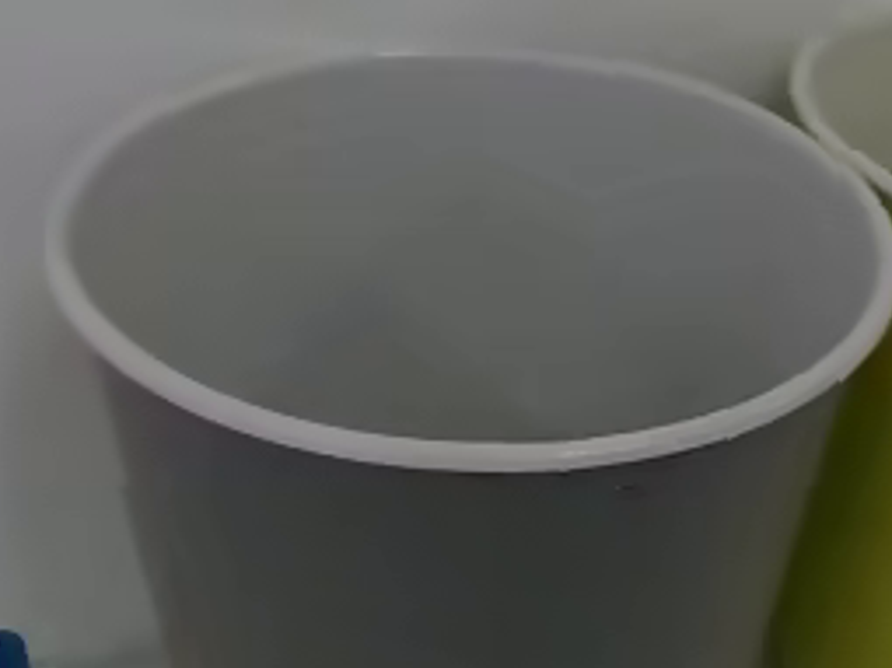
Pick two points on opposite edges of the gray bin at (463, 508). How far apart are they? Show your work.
Physical size ≈ 17.0 cm
Edge pixels: (160, 614), (832, 418)
Apparent size = √((832 - 160)² + (614 - 418)²) = 700 px
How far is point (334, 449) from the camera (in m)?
0.259
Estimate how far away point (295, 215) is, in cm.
42.1
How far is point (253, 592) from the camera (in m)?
0.299
